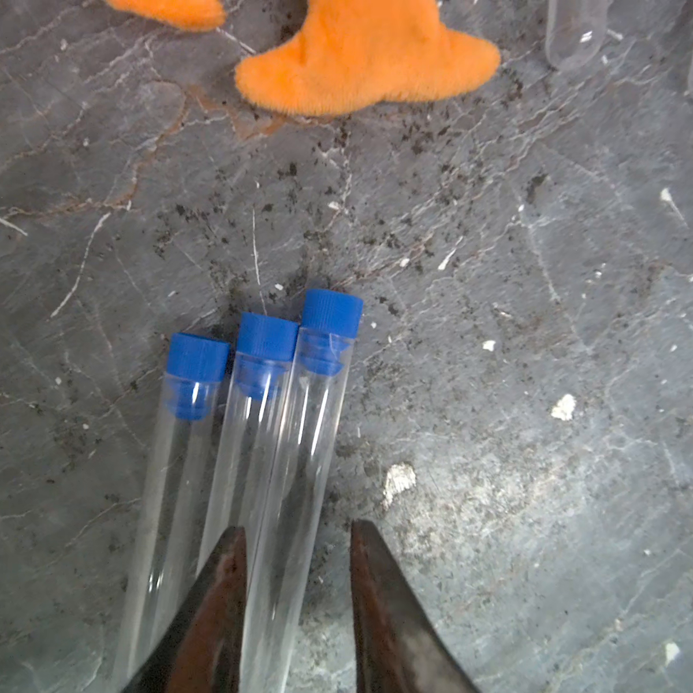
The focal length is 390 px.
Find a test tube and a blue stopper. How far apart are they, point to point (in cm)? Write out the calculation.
Test tube: pixel (173, 499), depth ≈ 11.2 cm
Blue stopper: pixel (265, 338), depth ≈ 10.2 cm
Gap in the image plane ≈ 5.2 cm
Depth gap = 11.2 - 10.2 = 1.0 cm
Total distance = √(gap in the image plane² + depth gap²) = √(5.2² + 1.0²) = 5.3 cm
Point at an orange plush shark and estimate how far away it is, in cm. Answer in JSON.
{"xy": [369, 51], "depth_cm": 9.5}
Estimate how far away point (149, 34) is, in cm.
11.5
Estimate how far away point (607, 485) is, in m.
0.112
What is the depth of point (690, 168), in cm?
11.4
